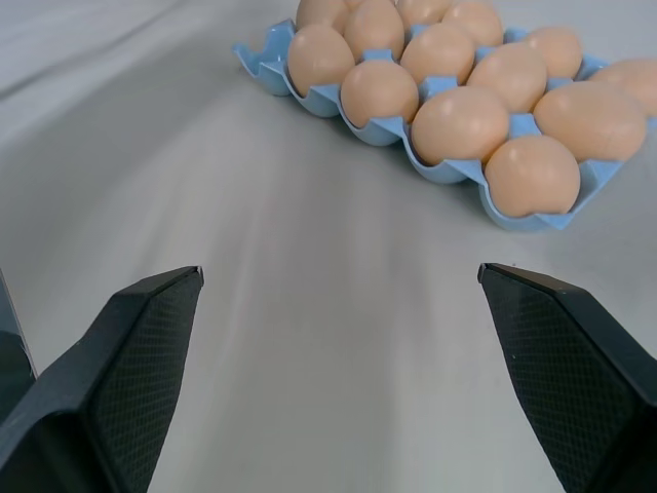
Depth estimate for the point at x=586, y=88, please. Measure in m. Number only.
0.199

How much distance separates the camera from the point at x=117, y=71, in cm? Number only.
32.0

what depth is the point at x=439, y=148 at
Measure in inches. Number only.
7.7

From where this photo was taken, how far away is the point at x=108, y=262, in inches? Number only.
8.0

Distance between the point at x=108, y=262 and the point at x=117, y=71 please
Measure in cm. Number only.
19.5

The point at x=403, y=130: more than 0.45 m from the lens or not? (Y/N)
N

